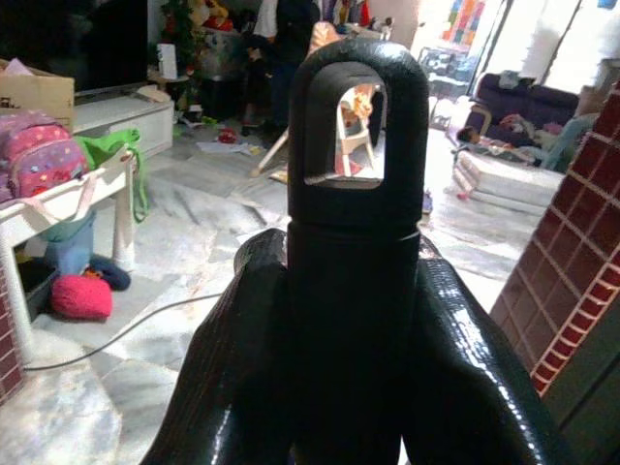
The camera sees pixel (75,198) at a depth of 38 inches.
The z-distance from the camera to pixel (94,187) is 40 inches.
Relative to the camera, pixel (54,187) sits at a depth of 35 inches.
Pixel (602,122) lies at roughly 18 inches from the camera.
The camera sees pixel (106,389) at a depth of 36 inches.
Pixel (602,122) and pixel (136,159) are 43 inches apart.
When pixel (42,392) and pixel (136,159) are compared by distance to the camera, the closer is pixel (42,392).
